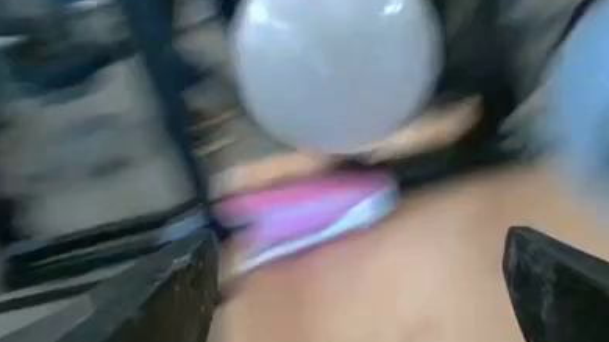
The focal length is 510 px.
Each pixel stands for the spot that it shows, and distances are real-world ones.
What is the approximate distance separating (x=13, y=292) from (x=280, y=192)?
0.359 m

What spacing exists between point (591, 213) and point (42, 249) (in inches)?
25.06

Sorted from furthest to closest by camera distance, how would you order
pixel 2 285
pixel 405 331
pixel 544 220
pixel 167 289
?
pixel 2 285 → pixel 544 220 → pixel 405 331 → pixel 167 289

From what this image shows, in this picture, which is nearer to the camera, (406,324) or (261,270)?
(406,324)

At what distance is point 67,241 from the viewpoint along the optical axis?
26.44 inches

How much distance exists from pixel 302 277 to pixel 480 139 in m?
0.301

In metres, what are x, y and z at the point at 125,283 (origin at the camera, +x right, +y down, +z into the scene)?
(-0.028, 0.018, 0.081)

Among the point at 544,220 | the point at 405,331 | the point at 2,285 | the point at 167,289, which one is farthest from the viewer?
the point at 2,285

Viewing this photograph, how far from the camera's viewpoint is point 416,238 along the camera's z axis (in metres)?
0.541

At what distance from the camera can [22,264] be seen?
0.624 metres

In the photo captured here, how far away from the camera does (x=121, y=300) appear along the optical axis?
0.075 m

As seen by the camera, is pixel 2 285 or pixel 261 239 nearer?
pixel 261 239

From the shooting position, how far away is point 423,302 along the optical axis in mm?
459

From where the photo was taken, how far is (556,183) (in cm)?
56.4

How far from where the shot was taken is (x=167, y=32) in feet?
1.645

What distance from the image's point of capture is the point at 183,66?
1.698 feet

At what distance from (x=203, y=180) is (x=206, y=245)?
1.602 ft

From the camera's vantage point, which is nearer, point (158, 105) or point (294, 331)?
point (294, 331)

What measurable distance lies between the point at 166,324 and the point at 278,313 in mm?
426

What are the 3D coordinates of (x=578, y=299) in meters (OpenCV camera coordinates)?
(0.046, 0.021, 0.083)

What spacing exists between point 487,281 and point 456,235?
0.075 m

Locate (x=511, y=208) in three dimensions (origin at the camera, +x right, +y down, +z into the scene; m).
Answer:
(0.226, 0.041, 0.545)

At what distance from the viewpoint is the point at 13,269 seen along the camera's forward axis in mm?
620
